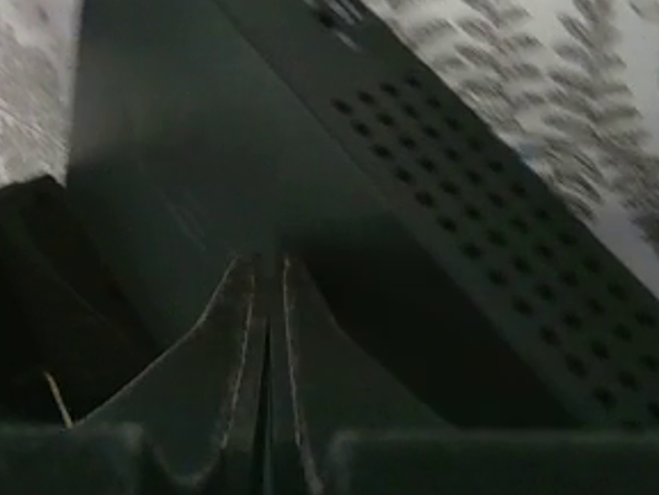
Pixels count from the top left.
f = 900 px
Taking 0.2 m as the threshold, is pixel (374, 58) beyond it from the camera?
no
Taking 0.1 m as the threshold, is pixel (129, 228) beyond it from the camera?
yes
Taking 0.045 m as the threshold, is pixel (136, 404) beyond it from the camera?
yes
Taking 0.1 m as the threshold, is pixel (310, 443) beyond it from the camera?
no
